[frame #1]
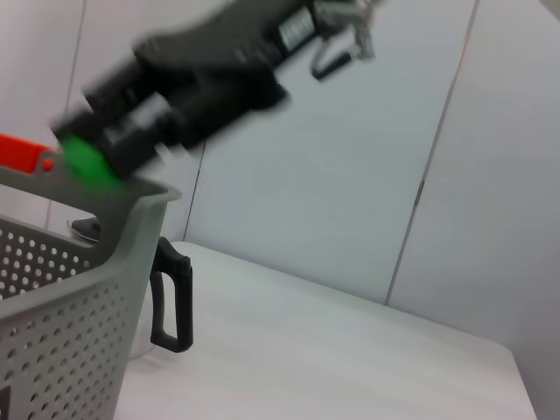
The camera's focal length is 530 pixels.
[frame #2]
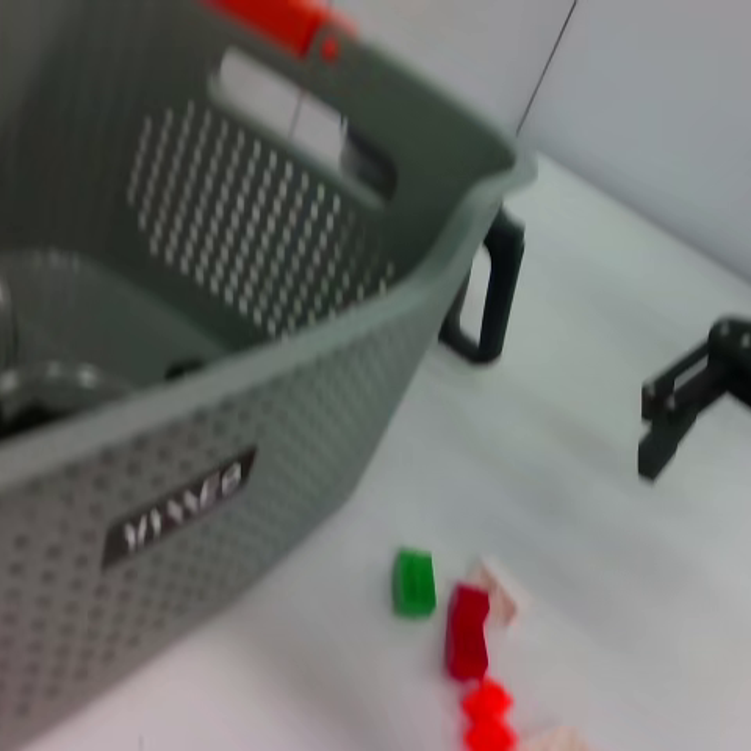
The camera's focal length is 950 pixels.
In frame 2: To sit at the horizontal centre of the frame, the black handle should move left.
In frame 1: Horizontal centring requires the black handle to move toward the right.
